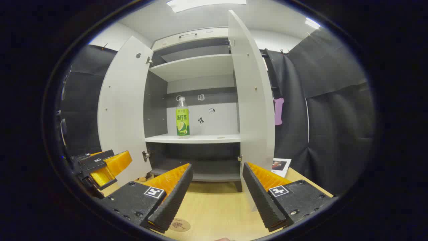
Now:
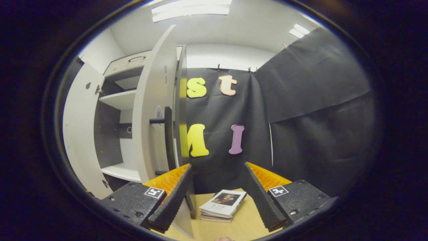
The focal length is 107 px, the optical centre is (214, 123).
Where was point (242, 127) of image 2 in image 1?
[282, 100]
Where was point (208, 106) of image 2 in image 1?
hidden
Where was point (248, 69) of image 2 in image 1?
[281, 51]
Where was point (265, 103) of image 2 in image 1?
[300, 81]
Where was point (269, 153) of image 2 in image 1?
[306, 127]
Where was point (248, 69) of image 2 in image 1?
[280, 50]
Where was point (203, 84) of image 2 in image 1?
hidden
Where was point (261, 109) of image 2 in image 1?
[297, 85]
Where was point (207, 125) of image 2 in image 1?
hidden
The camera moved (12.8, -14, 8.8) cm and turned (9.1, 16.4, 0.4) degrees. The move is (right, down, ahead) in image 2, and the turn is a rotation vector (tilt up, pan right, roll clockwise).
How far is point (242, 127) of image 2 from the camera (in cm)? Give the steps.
In image 1: (282, 100)
Lens distortion: too large to triangulate
Estimated depth ≈ 92.6 cm
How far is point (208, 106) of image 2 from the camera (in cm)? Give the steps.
In image 1: hidden, so can't triangulate
Estimated depth ≈ 92.1 cm
